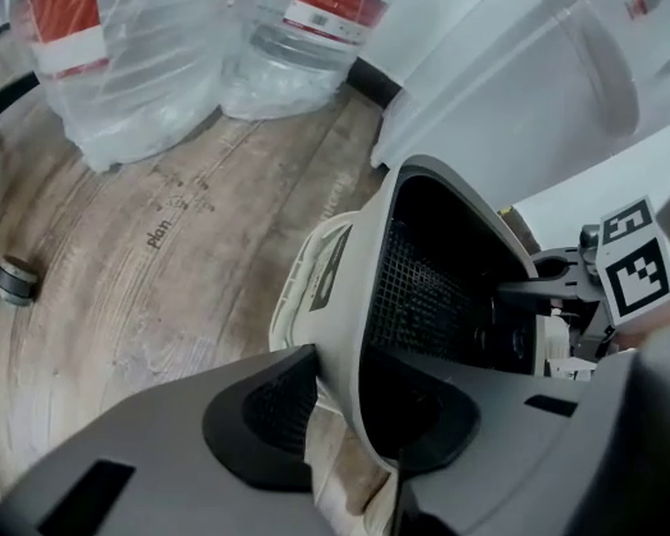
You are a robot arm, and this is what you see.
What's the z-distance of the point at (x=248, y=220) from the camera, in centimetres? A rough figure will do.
It's 24 cm away.
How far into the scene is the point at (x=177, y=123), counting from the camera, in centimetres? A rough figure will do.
Approximately 18 cm.
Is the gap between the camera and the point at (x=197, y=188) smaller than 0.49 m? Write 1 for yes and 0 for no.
1
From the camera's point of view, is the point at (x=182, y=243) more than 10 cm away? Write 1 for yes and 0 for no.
1
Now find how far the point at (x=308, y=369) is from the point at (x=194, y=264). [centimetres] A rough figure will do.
My estimate is 20 cm.
